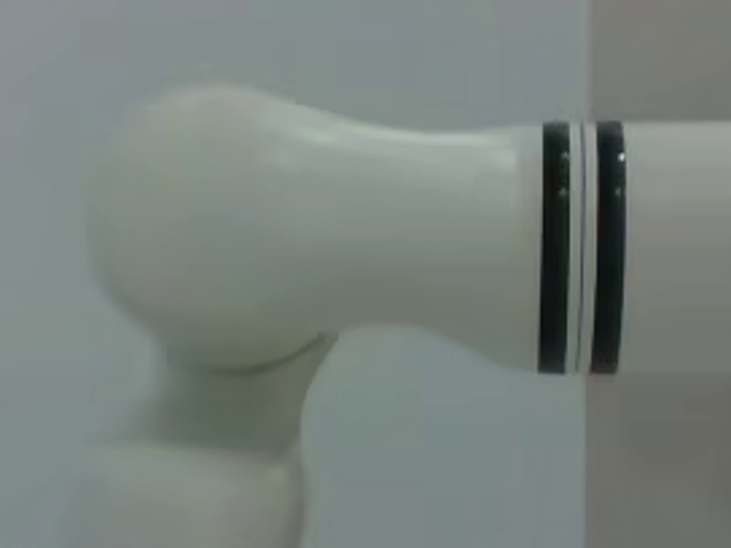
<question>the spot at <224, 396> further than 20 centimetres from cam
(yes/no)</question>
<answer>Yes</answer>
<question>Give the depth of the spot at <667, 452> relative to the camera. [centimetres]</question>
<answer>Approximately 174.4 centimetres</answer>
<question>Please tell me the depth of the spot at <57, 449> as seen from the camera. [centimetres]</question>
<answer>Approximately 78.0 centimetres</answer>
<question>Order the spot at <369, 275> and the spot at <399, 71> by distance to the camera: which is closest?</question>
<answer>The spot at <369, 275></answer>
